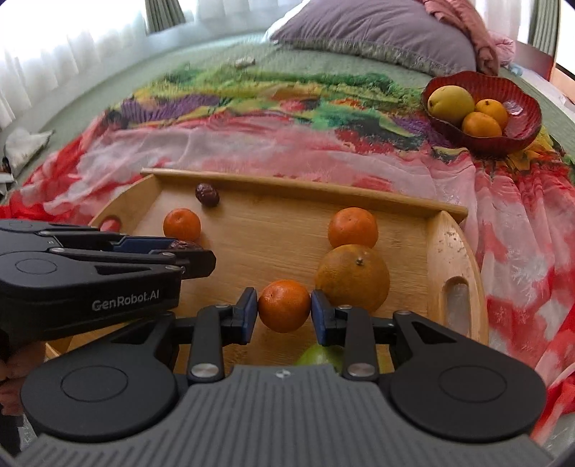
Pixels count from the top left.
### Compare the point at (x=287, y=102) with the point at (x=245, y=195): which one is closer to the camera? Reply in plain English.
The point at (x=245, y=195) is closer.

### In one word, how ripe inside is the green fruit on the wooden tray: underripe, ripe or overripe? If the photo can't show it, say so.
Unknown

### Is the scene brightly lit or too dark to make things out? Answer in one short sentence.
The scene is brightly lit, and things are easy to make out.

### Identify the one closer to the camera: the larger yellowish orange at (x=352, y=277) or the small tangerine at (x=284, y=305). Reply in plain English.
It looks like the small tangerine is nearer.

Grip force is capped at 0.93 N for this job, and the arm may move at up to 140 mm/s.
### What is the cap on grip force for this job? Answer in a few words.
0.93 N

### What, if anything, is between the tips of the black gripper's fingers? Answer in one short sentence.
A small round orange fruit is between the fingertips.

